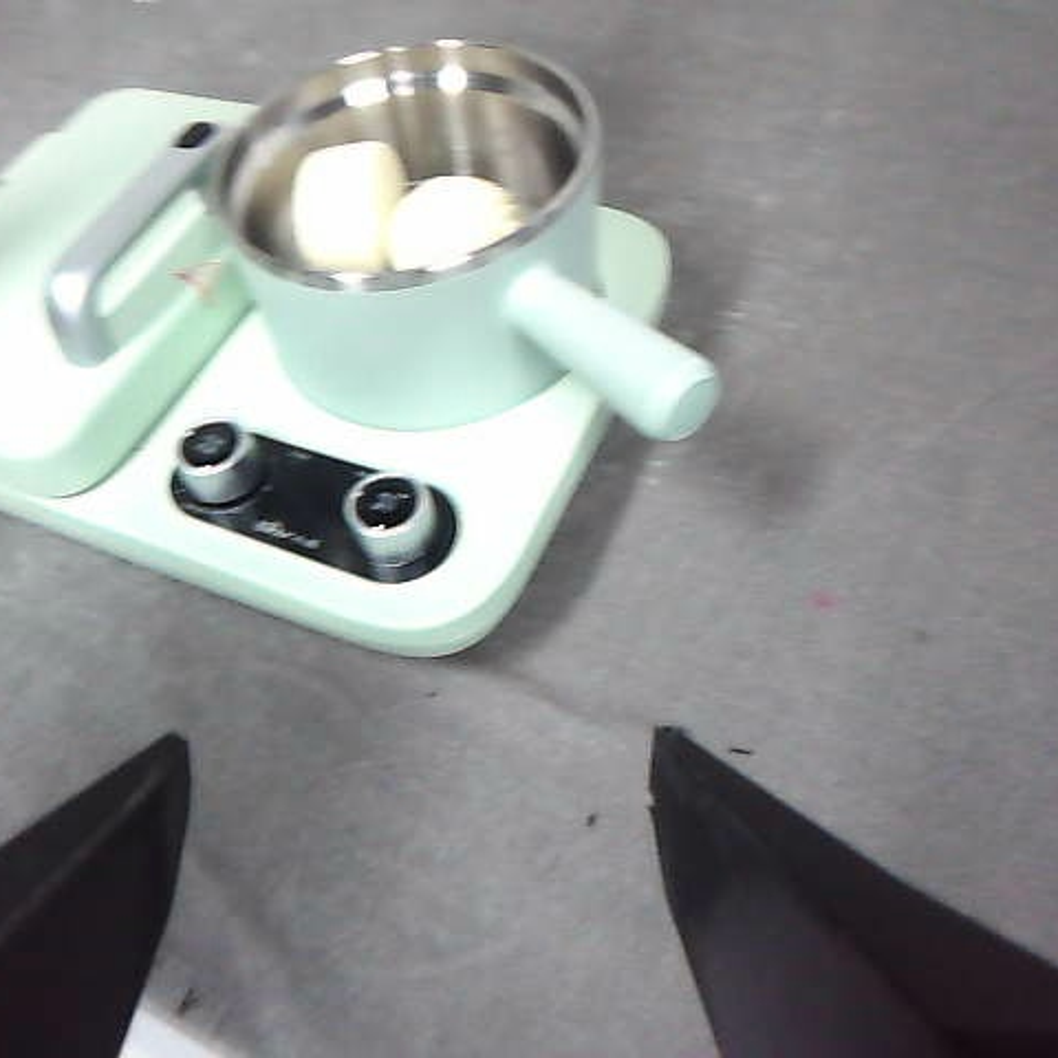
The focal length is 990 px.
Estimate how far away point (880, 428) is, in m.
0.45
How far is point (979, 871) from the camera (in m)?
0.33
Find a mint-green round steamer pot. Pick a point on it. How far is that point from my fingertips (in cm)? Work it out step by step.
Where the fingertips would meet: pixel (422, 764), depth ≈ 12.3 cm
Mint-green round steamer pot: pixel (452, 342), depth ≈ 38.4 cm
Ahead = object depth - fingertip depth = 38.4 - 12.3 = 26.1 cm
Right of the fingertips ≈ 1.4 cm
Down from the fingertips ≈ -10.1 cm
Distance = sqrt(ahead^2 + right^2 + down^2) = sqrt(26.1^2 + 1.4^2 + (-10.1)^2) = 28.0 cm
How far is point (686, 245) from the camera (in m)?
0.55
